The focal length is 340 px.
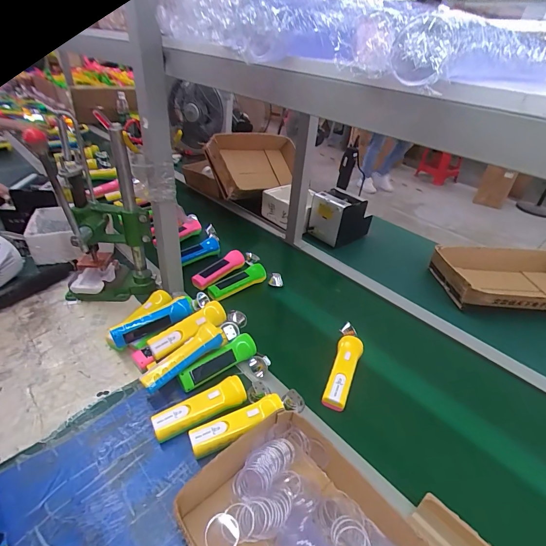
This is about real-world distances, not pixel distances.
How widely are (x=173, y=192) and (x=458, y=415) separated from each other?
2.398ft

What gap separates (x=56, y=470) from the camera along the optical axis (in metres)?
0.508

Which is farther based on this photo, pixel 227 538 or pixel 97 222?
pixel 97 222

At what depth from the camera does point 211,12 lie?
0.416 meters

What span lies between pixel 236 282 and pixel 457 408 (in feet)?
1.844

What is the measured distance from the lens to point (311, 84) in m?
0.392

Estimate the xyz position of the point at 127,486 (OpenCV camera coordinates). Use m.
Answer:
(-0.215, 0.316, 0.499)

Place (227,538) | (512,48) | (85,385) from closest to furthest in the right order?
(512,48) < (227,538) < (85,385)

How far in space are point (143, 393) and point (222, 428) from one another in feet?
0.592

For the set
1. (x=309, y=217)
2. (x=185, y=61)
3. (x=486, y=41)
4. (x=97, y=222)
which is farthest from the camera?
(x=309, y=217)

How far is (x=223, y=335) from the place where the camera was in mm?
681

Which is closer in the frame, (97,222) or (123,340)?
(123,340)

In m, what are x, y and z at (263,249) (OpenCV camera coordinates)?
(-0.037, -0.096, 1.374)

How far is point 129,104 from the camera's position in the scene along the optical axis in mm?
2088

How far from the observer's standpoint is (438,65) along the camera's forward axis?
0.252m

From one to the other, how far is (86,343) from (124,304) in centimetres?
14.1

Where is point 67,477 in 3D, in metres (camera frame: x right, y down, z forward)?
(-0.305, 0.303, 0.501)

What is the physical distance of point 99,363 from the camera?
0.672 m

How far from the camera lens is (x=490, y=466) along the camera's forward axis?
23.91 inches

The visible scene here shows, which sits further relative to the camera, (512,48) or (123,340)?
(123,340)

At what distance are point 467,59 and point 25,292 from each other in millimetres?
956

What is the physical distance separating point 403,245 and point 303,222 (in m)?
0.329

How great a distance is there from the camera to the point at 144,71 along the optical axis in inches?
26.78
